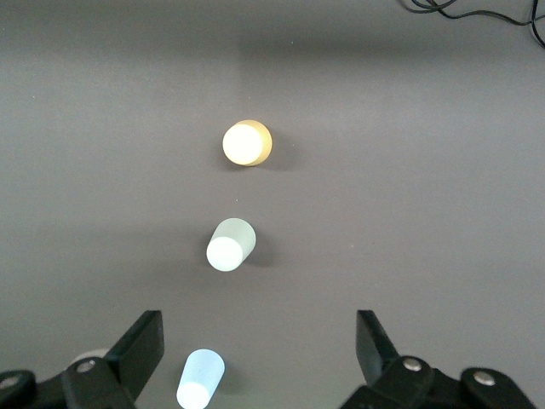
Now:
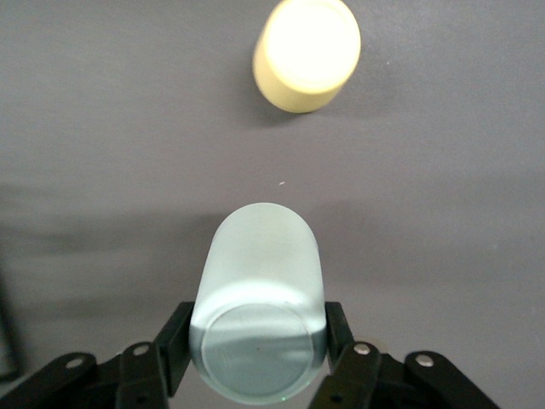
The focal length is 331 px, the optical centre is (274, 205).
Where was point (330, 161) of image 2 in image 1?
[262, 192]
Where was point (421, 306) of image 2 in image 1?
[312, 276]
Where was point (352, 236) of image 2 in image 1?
[273, 232]
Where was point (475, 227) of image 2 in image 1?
[341, 234]
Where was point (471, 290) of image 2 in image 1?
[340, 270]
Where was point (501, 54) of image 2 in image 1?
[352, 145]
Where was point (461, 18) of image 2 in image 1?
[330, 126]
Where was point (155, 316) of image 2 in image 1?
[165, 266]
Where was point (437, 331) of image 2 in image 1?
[321, 293]
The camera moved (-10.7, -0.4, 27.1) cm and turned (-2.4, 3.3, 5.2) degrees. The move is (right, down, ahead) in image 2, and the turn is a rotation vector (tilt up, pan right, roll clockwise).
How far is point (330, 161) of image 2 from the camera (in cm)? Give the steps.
Same point in image 1: (262, 192)
Lens distortion: small
With the camera's turn undone = (262, 192) rotated by (2.4, -3.3, -5.2) degrees = (241, 180)
Shift in x = 241 - 330 = -89 px
Pixels from centre = 241 - 274 = -33 px
Depth = (focal length · move right - pixels from centre · move ahead) / shift = (331 · (-10.7) - (-33) · 27.1) / (-89) = (-3541.7 - (-894.3)) / (-89) = -2647.4 / (-89) = 29.7 cm
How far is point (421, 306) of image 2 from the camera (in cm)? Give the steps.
Same point in image 1: (312, 276)
Lens distortion: small
With the camera's turn undone = (312, 276) rotated by (2.4, -3.3, -5.2) degrees = (298, 258)
Shift in x = 298 - 421 = -123 px
Pixels from centre = 298 - 274 = 24 px
Depth = (focal length · move right - pixels from centre · move ahead) / shift = (331 · (-10.7) - 24 · 27.1) / (-123) = (-3541.7 - 650.4) / (-123) = -4192.1 / (-123) = 34.1 cm
